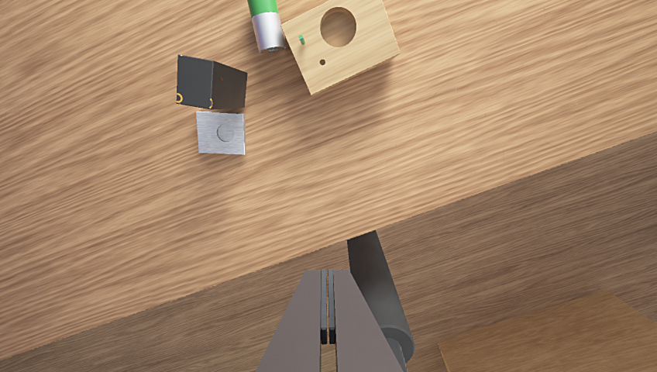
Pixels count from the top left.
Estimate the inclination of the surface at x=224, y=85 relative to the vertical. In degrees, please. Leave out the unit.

0

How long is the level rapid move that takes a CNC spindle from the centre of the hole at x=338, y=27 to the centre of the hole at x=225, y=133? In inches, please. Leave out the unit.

8

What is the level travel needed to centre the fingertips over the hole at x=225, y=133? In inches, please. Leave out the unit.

6

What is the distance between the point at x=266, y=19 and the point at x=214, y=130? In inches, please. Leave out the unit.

6

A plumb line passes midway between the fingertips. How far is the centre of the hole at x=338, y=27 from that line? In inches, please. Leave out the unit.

6

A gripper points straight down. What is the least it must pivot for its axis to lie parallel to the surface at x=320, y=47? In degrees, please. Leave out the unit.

90

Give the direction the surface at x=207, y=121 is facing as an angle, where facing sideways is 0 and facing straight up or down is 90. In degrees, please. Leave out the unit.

90

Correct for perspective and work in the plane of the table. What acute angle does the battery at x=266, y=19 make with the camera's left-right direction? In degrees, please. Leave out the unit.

79

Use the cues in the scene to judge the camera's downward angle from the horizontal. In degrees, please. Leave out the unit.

74

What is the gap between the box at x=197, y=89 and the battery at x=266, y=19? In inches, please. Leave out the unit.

1

